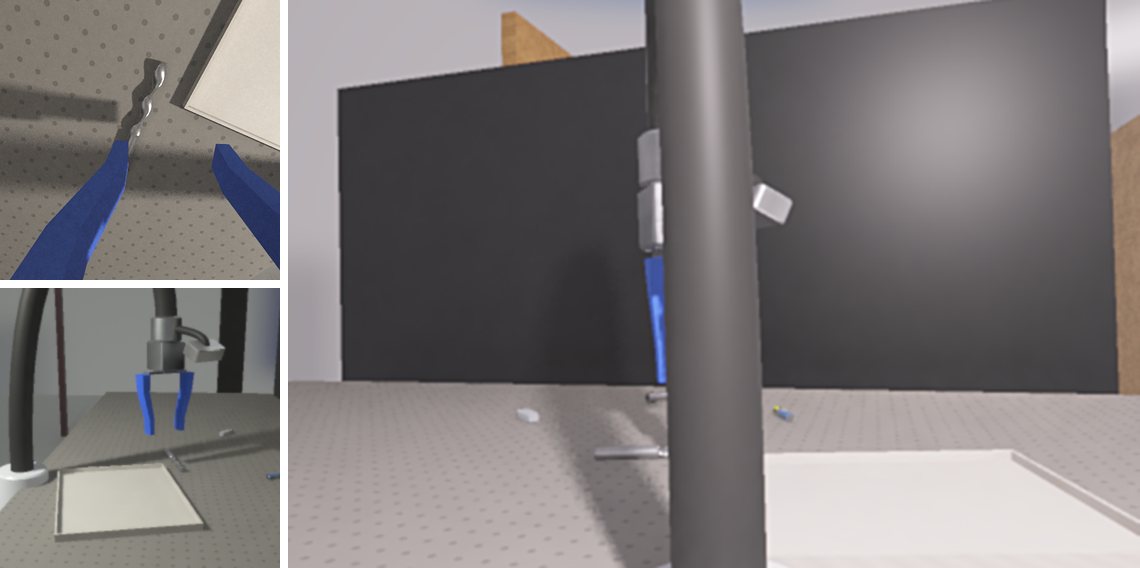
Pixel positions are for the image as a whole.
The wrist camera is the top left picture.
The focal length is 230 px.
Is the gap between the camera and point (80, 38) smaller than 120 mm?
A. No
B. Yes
A
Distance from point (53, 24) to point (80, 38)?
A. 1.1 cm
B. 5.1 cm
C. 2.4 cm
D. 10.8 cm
C
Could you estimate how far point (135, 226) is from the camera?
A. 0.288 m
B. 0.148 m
A
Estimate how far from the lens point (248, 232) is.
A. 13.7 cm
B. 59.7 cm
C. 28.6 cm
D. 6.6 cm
C
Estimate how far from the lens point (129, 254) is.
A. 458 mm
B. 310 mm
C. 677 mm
B
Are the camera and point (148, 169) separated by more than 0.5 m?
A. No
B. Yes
A
